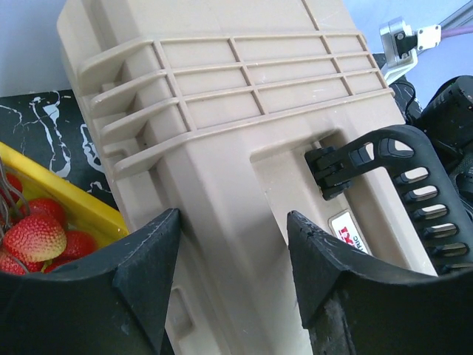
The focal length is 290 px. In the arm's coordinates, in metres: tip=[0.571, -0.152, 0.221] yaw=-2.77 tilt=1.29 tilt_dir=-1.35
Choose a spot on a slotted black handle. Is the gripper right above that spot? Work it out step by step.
Slotted black handle: pixel (384, 144)
Where the gripper would land: (233, 217)
Offset right in the picture ≈ 0.065 m
Offset up in the picture ≈ 0.037 m
Picture right, in the arm's axes = (cos(yaw), sin(yaw)) = (cos(-2.77), sin(-2.77)) = (-0.932, -0.363)
Picture up, in the arm's axes = (-sin(yaw), cos(yaw)) = (0.363, -0.932)
Move = offset right * picture right + offset up * picture up = 0.065 * (-0.932, -0.363) + 0.037 * (0.363, -0.932) = (-0.047, -0.058) m
Goal = tip + move = (0.571, -0.152) + (-0.047, -0.058) = (0.524, -0.210) m
Length of the move = sqrt((-0.047)^2 + (-0.058)^2) = 0.075 m
Lined up (within 0.02 m)? 0.075 >= 0.02, so no
